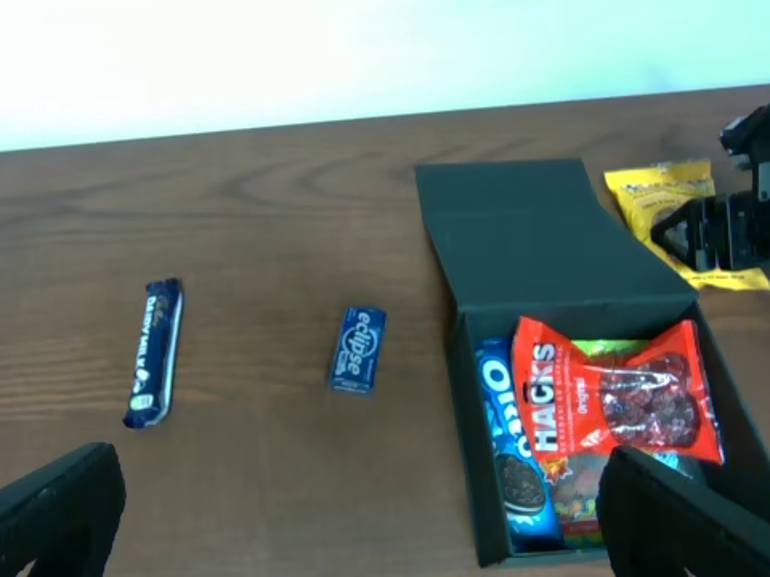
How far to the left or right of where the gripper is pointing is the blue Cadbury Dairy Milk bar @ x=166, y=298?
Options: left: 0.18 metres | right: 0.18 metres
Answer: left: 0.18 metres
How far do I shift left or right to line up with the Oreo bar @ x=533, y=526?
Options: left: 0.12 metres | right: 0.12 metres
Answer: right: 0.12 metres
Compute the distance along the gripper's forward axis from the finger tips to the Oreo bar @ x=533, y=526.
Options: 0.29 metres | 0.18 metres
Answer: 0.18 metres
how far in front of the tool tip is the blue Cadbury Dairy Milk bar @ x=166, y=298, along the approach
Options: 0.04 metres | 0.17 metres | 0.37 metres | 0.08 metres
Answer: 0.37 metres
